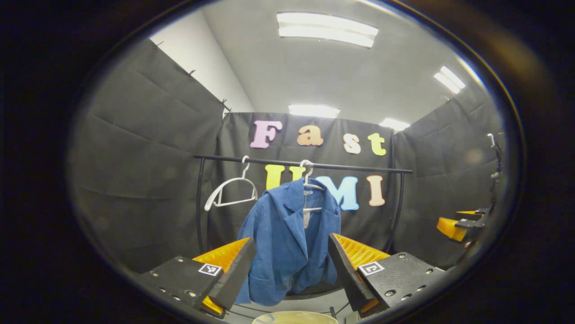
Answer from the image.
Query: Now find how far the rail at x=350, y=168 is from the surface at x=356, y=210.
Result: 0.78 m
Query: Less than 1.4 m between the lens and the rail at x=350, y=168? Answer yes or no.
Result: yes
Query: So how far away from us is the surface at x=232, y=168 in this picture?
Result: 1.29 m
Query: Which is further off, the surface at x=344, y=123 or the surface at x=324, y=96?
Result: the surface at x=324, y=96
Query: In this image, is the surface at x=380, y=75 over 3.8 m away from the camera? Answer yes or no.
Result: no
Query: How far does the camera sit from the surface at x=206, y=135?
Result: 1.23 m
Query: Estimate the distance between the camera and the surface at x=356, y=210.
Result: 1.10 m
